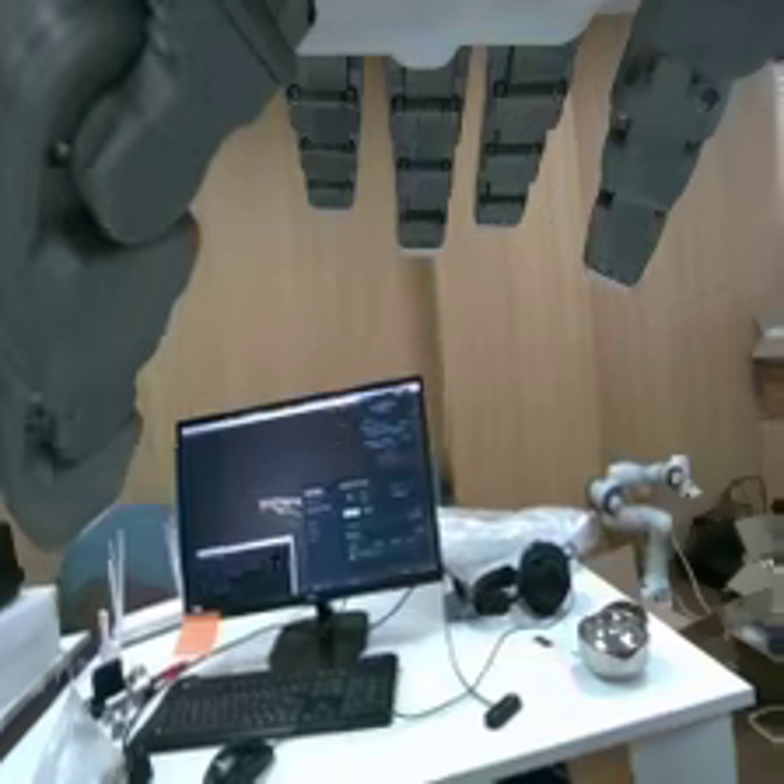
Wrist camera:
If a gripper can open just wide enough to grasp the shiny round bowl at pixel (614, 642), can it open wide enough to grasp the monitor?

no

In the camera image, which way should you not move to go from the monitor toward the orange note, right or left?

right

Swinging the camera left or right: which one points it more away from the orange note?

right

A caption banner slides in from one edge of the photo. From which edge, top or bottom, must it come to cover the orange note before the monitor?

bottom

Which of the monitor or the shiny round bowl at pixel (614, 642) would throw a shadow covering more area if both stood equally far from a single light?

the monitor

Scrolling through this picture from its upper end, which of the orange note or the monitor do you come across first?

the monitor

